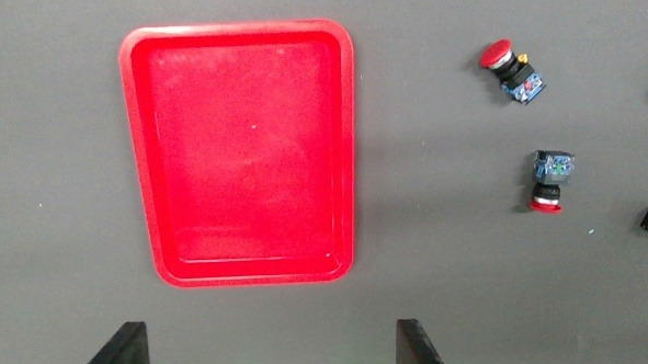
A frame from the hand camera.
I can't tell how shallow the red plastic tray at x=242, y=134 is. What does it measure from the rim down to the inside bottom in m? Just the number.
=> 0.023
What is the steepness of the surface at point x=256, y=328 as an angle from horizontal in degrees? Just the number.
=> 0
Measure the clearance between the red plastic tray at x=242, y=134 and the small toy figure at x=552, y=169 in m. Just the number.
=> 0.230
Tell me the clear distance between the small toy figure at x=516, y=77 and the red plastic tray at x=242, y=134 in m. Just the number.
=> 0.150
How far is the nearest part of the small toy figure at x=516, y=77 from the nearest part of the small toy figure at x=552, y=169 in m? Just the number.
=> 0.073
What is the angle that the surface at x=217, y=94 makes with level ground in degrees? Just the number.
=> 1
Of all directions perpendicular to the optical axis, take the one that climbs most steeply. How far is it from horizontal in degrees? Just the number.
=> 19
